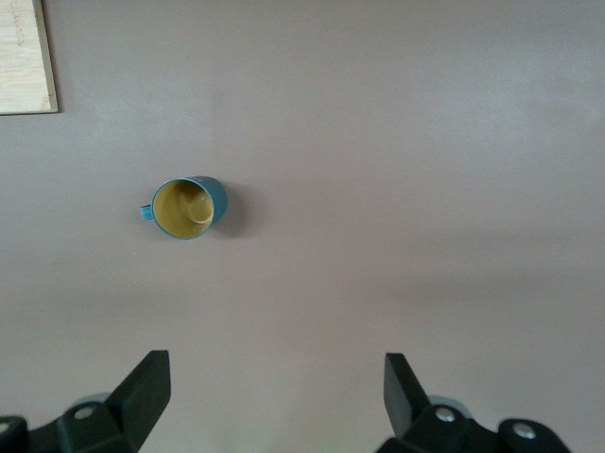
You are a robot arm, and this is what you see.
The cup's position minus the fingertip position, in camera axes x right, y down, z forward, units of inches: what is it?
(-6.7, -3.7, 15.8)

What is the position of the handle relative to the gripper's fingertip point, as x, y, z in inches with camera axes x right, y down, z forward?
(-7.9, -3.2, 12.7)

